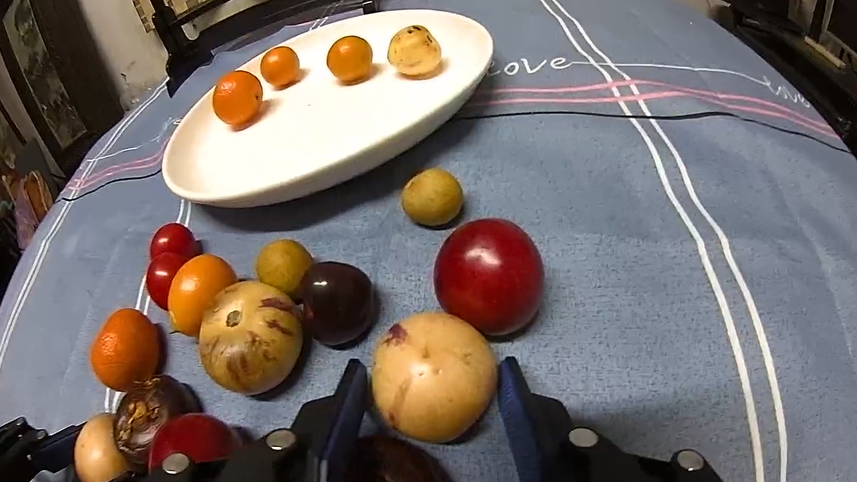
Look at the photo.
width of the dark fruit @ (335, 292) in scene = 27 mm
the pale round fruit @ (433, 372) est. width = 38 mm
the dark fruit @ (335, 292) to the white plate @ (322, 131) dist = 149 mm
